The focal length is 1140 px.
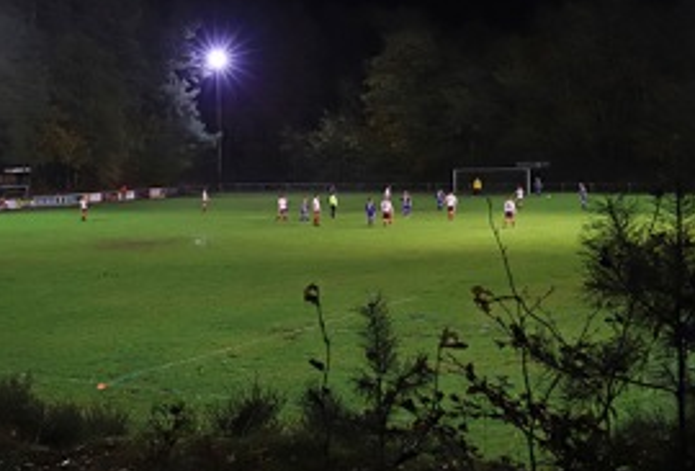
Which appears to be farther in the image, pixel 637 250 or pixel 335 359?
pixel 335 359

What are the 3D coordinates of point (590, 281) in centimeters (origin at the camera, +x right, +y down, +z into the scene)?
(116, 22, 568)

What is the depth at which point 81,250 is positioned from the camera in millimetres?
40495

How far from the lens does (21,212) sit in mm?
70340

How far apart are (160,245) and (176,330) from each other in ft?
67.9

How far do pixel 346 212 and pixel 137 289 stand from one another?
3727 cm

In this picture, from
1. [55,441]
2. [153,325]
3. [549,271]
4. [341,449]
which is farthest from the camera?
[549,271]

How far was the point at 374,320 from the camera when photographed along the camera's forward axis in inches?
259

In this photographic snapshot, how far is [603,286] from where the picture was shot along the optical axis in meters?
5.60

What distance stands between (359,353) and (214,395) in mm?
4037

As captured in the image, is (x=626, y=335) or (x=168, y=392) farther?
(x=168, y=392)

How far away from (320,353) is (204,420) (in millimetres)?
6091

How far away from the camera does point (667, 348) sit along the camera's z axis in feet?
18.4

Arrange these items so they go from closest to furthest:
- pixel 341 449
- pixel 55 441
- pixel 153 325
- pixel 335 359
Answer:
1. pixel 341 449
2. pixel 55 441
3. pixel 335 359
4. pixel 153 325

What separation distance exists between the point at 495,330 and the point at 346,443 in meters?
12.6

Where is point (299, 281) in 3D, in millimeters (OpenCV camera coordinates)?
(-1284, 1229, 30545)

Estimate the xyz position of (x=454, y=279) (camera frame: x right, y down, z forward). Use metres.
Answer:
(2.77, 1.14, 30.79)

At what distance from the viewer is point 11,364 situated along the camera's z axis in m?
18.8

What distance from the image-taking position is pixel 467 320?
23.4 meters

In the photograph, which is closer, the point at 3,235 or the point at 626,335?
the point at 626,335

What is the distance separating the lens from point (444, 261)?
35.8 metres

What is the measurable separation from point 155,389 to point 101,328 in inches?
251

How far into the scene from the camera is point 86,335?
71.3 feet
